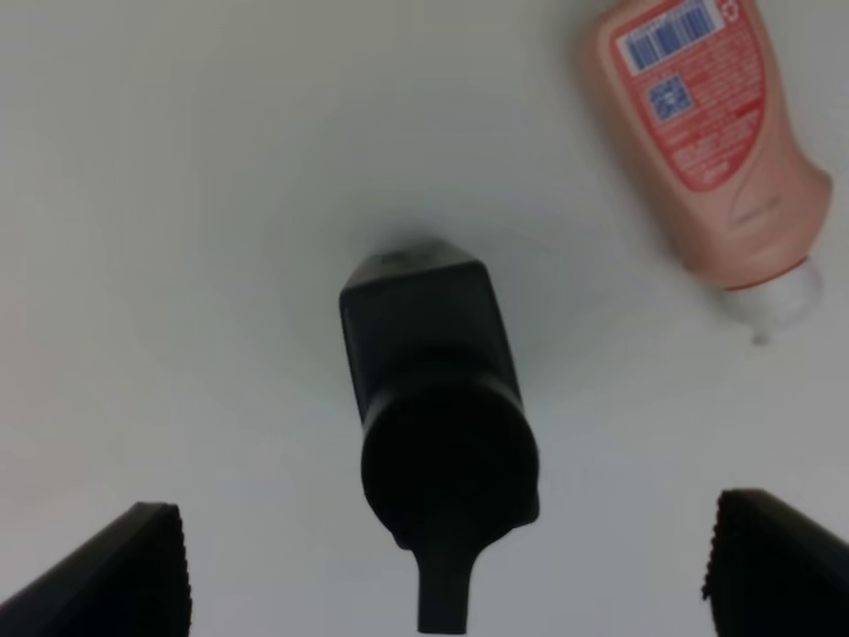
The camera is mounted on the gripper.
**Question:** Where do I need to move, side to side and up and down, to be pointing at the pink white-capped tube at x=717, y=147 (centimetres)? Just the number. Count right and up as positive.
**Answer:** [7.8, 3.2]

**Question:** Measure how far the dark green pump bottle at x=438, y=439 sits above or below the gripper's centerline in the wrist view. Answer in centimetres. Just the number. Count up as positive.
**Answer:** 0.6

**Question:** how much further forward from the gripper tips to the dark green pump bottle at x=438, y=439
Answer in centimetres. Just the number.
**Answer:** 1.3

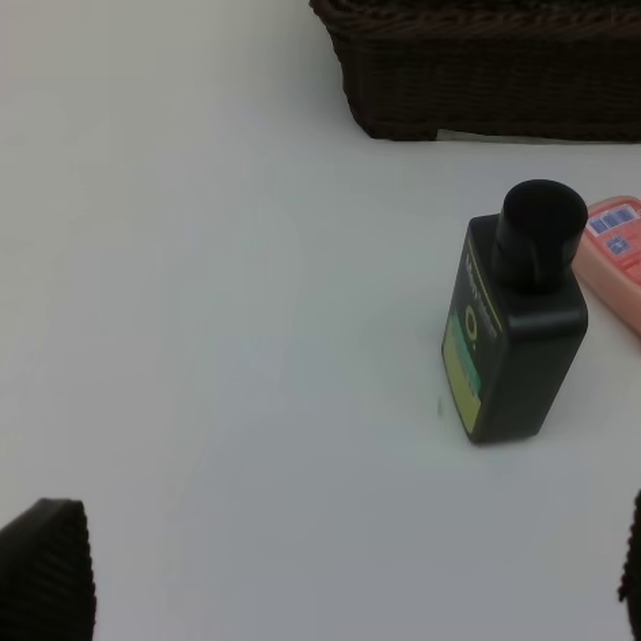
**Question:** how much further forward from the gripper tips to the bottle
Answer in centimetres. Just the number.
**Answer:** 19.9

